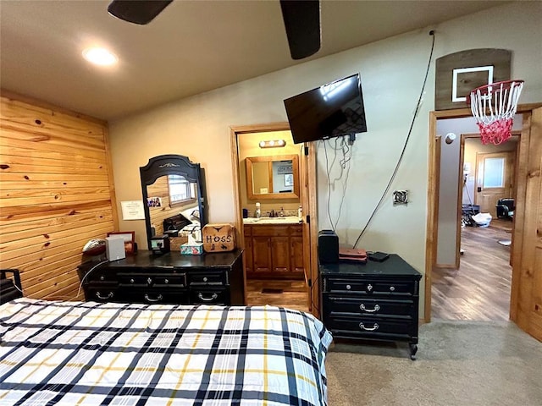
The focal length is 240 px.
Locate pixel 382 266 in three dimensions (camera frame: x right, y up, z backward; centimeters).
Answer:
(97, -56, -210)

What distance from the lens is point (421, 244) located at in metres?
2.38

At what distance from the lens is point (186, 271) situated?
2148 millimetres

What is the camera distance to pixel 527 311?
2.26m

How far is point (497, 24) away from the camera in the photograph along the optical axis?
2084 millimetres

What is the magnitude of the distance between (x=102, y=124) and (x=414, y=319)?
142 inches

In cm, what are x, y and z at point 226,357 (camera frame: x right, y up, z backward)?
(-20, -69, -108)

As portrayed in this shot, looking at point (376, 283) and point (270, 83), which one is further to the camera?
point (270, 83)

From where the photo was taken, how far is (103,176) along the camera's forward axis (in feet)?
8.70

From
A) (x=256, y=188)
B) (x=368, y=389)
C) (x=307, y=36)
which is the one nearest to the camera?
(x=307, y=36)

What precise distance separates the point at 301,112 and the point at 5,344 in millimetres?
2403

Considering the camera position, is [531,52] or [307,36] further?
[531,52]

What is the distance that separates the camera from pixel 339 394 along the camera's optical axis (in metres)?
1.69

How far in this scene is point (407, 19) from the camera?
6.50 feet

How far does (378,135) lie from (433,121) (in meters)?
0.49

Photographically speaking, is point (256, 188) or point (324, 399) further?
point (256, 188)

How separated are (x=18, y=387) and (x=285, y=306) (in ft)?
7.71

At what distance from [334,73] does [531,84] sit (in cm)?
168

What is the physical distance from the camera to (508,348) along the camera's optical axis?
2.07 meters

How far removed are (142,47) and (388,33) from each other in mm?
2043

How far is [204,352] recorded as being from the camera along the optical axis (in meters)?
1.12

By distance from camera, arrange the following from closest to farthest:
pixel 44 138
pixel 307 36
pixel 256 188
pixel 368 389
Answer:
1. pixel 307 36
2. pixel 368 389
3. pixel 44 138
4. pixel 256 188

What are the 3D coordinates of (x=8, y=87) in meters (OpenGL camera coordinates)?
(-1.95, 0.86, -1.78)
